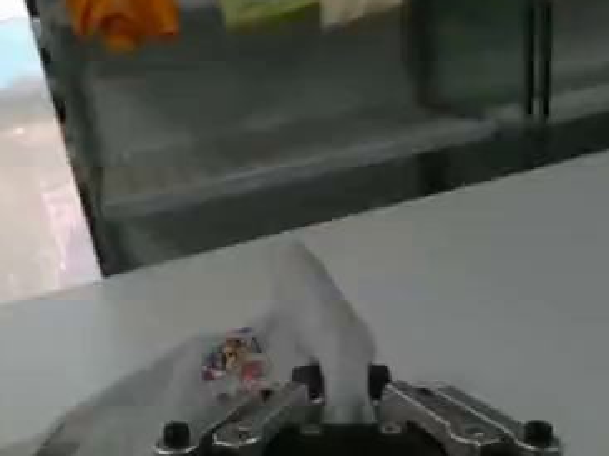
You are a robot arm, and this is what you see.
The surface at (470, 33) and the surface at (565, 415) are 57 in apart.
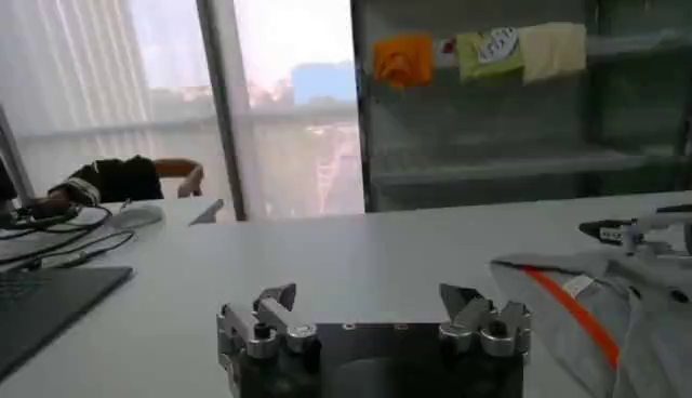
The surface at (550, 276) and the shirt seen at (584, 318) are 3 in apart.
